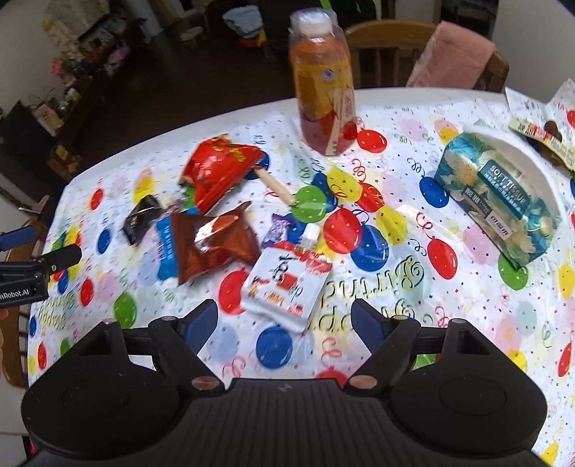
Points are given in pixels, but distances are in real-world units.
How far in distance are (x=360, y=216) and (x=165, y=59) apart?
310.3 centimetres

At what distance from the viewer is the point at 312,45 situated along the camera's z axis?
20.9 cm

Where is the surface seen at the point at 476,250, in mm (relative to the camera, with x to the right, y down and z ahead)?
(215, 12, 247)

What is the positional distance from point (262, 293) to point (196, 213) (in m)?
0.13

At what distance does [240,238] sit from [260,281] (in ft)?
0.17

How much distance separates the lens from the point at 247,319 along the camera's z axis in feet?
0.89

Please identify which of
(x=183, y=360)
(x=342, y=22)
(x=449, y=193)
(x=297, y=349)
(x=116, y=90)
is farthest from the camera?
(x=116, y=90)

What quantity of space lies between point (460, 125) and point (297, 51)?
27.3cm

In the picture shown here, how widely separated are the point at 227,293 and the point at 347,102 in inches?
9.90

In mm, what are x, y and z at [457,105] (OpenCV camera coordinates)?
(284, -221, 334)

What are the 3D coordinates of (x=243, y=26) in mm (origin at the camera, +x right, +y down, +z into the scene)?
(-337, -1777, 1698)

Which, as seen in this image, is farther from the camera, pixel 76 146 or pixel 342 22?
pixel 76 146

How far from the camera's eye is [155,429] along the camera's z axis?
0.04 m

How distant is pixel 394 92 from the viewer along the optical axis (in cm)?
36.8

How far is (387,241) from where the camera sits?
27.0cm

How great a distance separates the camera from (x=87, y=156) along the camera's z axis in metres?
1.77

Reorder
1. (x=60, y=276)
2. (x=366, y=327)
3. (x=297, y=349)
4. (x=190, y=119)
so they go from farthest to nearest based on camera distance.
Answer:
1. (x=190, y=119)
2. (x=60, y=276)
3. (x=297, y=349)
4. (x=366, y=327)

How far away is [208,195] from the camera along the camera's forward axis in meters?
0.31

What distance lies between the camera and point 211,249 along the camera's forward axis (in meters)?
0.27

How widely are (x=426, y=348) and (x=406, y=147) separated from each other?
310mm

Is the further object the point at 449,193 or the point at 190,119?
the point at 190,119

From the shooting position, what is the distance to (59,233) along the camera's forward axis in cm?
40.8
